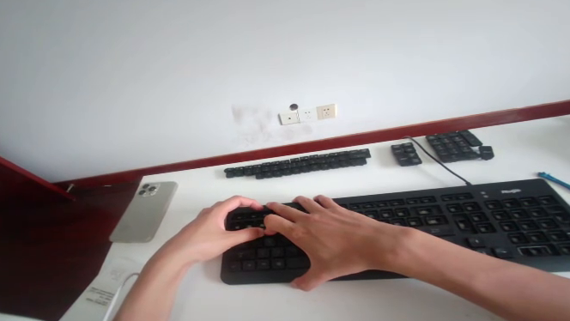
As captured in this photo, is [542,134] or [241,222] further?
[542,134]

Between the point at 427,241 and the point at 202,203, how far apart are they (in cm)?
34.1

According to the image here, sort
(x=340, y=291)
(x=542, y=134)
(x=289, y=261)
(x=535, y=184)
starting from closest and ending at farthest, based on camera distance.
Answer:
(x=340, y=291) → (x=289, y=261) → (x=535, y=184) → (x=542, y=134)

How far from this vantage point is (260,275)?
0.306 m

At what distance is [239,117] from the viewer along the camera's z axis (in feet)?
4.312

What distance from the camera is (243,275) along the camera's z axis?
0.310 metres

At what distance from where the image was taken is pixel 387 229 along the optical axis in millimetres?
252

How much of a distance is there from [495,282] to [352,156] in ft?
0.998

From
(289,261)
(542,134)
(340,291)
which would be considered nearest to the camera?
(340,291)

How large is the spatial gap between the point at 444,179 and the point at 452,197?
0.048 metres

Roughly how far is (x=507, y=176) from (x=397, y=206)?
0.545 ft

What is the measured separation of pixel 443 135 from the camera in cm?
47.7

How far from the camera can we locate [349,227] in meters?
0.266

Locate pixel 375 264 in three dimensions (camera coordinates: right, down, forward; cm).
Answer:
(8.4, 12.9, 23.7)

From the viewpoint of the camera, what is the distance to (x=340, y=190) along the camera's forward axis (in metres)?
0.400

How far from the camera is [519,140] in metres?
0.437

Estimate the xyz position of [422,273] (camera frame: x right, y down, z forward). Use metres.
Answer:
(0.118, 0.129, 0.219)

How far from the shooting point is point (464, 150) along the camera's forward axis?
1.436 feet

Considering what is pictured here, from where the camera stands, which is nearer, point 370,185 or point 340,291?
point 340,291

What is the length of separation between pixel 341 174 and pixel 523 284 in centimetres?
27.9

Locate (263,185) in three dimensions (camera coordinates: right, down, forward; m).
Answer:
(-0.038, 0.057, 0.452)

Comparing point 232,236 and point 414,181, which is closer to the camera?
point 232,236

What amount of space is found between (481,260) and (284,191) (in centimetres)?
26.8
